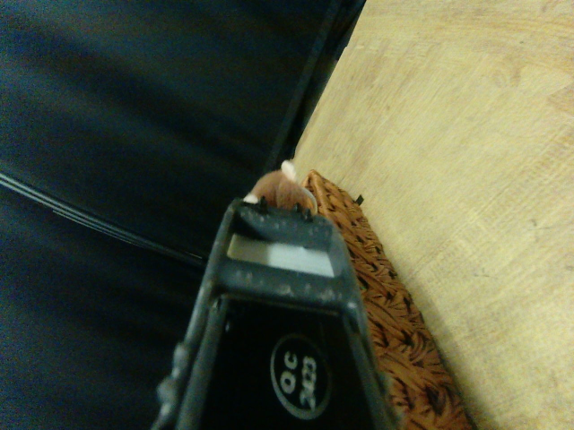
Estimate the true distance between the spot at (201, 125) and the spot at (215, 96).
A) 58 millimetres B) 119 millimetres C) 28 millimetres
A

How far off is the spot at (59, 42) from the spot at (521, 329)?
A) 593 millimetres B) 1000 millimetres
A

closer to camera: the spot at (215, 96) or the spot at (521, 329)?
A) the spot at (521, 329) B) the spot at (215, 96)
A

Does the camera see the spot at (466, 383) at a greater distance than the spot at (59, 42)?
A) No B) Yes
A

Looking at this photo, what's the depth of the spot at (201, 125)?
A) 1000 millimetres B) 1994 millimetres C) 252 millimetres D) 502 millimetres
D

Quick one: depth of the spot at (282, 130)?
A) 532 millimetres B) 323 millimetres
A

